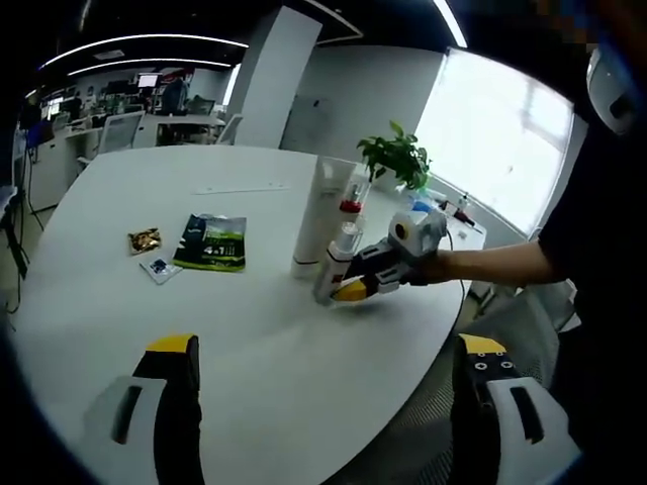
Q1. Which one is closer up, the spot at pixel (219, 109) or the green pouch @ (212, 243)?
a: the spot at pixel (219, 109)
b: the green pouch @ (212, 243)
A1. b: the green pouch @ (212, 243)

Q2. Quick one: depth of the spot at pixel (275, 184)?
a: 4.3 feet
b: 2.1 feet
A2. b: 2.1 feet

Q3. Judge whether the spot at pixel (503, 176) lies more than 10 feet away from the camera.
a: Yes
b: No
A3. b: No

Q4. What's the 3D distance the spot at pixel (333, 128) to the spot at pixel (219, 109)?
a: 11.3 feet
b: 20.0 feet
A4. a: 11.3 feet

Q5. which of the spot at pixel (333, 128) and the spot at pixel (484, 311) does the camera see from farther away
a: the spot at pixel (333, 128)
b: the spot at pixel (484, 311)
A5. a: the spot at pixel (333, 128)

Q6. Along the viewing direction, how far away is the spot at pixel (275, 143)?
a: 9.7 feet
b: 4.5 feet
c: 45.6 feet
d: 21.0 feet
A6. a: 9.7 feet

